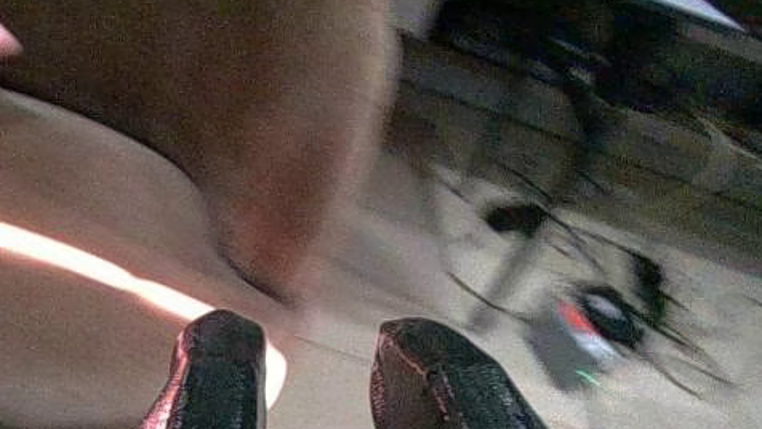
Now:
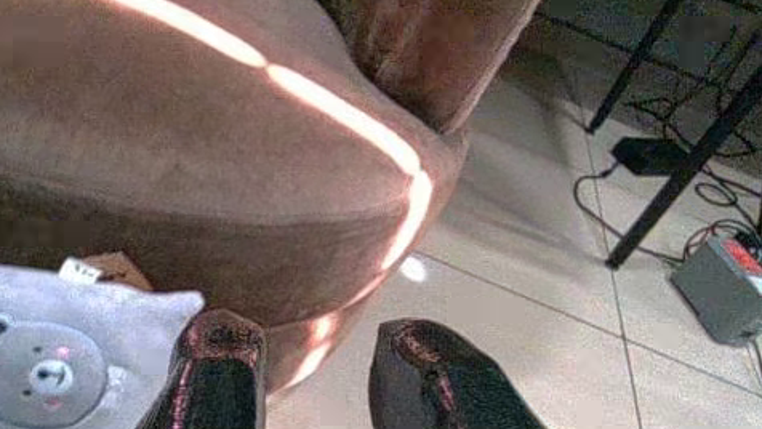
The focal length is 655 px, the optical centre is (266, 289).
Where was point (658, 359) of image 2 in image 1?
hidden
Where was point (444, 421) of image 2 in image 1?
on the gripper
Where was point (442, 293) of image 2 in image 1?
[322, 377]
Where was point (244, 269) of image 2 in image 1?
out of view
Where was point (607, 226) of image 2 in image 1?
[472, 291]
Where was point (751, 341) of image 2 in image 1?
[585, 385]
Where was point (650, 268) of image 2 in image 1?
[509, 327]
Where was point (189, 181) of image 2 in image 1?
[76, 397]
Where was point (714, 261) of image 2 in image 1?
[551, 321]
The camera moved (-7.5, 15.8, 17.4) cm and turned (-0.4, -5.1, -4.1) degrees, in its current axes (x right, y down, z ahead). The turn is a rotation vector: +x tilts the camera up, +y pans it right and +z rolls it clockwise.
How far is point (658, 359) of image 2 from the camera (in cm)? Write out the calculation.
Match in image 1: hidden, so can't triangulate
Depth by eye ≈ 106.5 cm
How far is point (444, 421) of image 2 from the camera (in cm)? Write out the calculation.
Match in image 1: it moves with the camera, so can't triangulate
Depth by eye ≈ 7.0 cm
